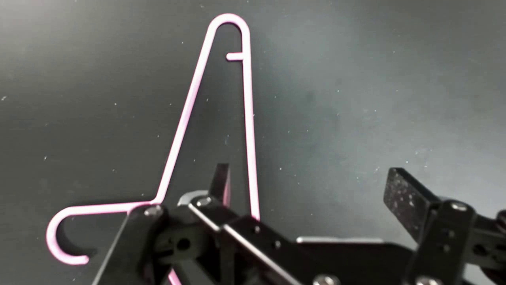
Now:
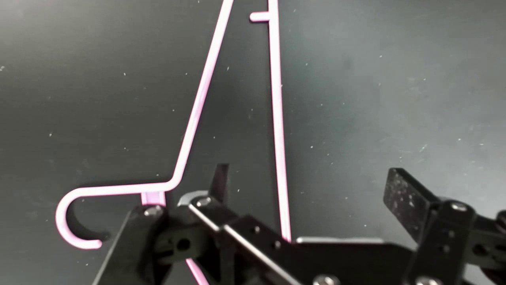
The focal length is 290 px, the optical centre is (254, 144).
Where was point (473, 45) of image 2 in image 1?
[415, 82]
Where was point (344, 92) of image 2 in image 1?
[308, 121]
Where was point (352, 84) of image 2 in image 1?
[315, 114]
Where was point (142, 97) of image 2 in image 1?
[131, 124]
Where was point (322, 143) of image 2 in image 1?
[290, 165]
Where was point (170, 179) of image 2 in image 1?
[154, 198]
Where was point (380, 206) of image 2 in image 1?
[342, 221]
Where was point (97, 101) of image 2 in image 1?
[90, 128]
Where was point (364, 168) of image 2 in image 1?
[327, 187]
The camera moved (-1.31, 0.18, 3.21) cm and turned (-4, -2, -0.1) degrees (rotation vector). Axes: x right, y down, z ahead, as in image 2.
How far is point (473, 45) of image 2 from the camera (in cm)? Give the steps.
In image 1: (415, 82)
Lens distortion: small
Corrected for the turn = (415, 82) rotated by (4, 2, 0.1) degrees = (432, 59)
Disparity in x = 432 - 473 = -41 px
Pixels from centre = 432 - 254 = 178 px
Depth = (focal length · move right - pixels from centre · move ahead) / disparity = (290 · (-1.31) - 178 · 3.21) / (-41) = (-379.9 - 571.38) / (-41) = -951.28 / (-41) = 23.2 cm
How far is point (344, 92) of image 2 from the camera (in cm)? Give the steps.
In image 1: (308, 121)
Lens distortion: small
Corrected for the turn = (308, 121) rotated by (4, 2, 0.1) degrees = (319, 100)
Disparity in x = 319 - 344 = -25 px
Pixels from centre = 319 - 254 = 65 px
Depth = (focal length · move right - pixels from centre · move ahead) / disparity = (290 · (-1.31) - 65 · 3.21) / (-25) = (-379.9 - 208.65) / (-25) = -588.55 / (-25) = 23.5 cm
